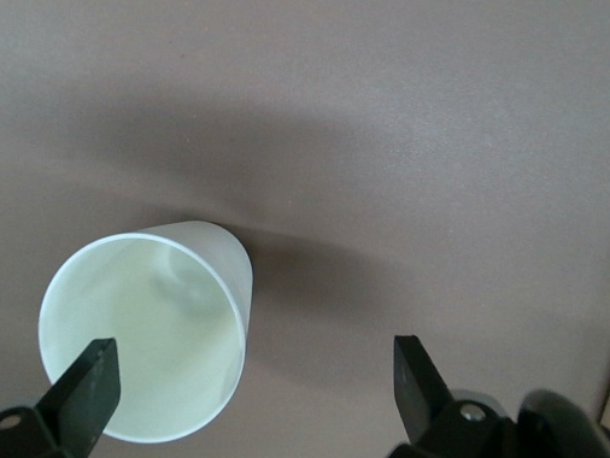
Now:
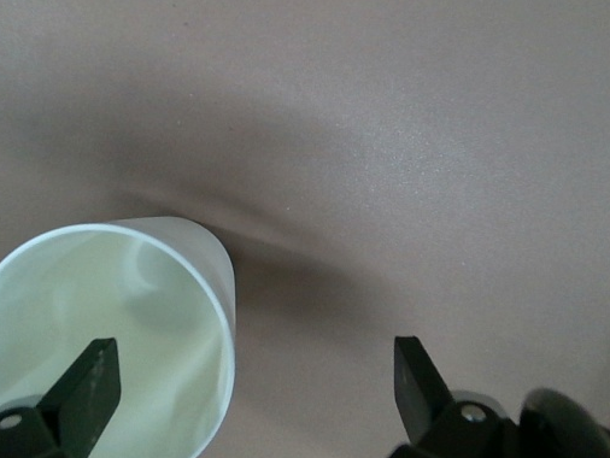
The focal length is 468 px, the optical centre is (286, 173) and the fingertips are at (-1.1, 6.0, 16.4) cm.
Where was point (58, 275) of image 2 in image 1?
[105, 278]
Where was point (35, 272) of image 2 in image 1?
[86, 278]
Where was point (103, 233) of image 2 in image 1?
[136, 240]
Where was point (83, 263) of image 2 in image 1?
[124, 267]
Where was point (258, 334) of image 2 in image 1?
[278, 312]
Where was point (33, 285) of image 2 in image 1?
[85, 287]
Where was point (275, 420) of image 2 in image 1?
[302, 383]
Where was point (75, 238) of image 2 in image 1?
[115, 245]
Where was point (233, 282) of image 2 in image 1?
[250, 273]
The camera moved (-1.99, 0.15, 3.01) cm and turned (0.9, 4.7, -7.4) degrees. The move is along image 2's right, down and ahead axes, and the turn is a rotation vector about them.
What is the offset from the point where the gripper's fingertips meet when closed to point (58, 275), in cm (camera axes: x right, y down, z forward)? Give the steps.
Match in image 1: (105, 278)
Lens distortion: small, but the parallax is too slight for a reliable depth
Depth by eye: about 16.6 cm
Right of the camera = (x - centre x) * depth / focal length = (58 - 286) * 16.6 / 468 = -8.1 cm
Down from the camera = (y - centre y) * depth / focal length = (275 - 173) * 16.6 / 468 = 3.6 cm
Offset = (right, down, depth) - fingertips = (-8.1, 3.6, 16.6) - (-1.1, 6.0, 16.4) = (-7.0, -2.4, 0.2) cm
Is that point where the fingertips would close? no
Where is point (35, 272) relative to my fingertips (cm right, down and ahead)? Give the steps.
Match in image 1: (86, 278)
Lens distortion: small, but the parallax is too slight for a reliable depth
Depth by eye: about 14.7 cm
Right of the camera = (x - centre x) * depth / focal length = (35 - 286) * 14.7 / 468 = -7.9 cm
Down from the camera = (y - centre y) * depth / focal length = (272 - 173) * 14.7 / 468 = 3.1 cm
Offset = (right, down, depth) - fingertips = (-7.9, 3.1, 14.7) - (-1.1, 6.0, 16.4) = (-6.8, -2.9, -1.7) cm
Is that point where the fingertips would close? no
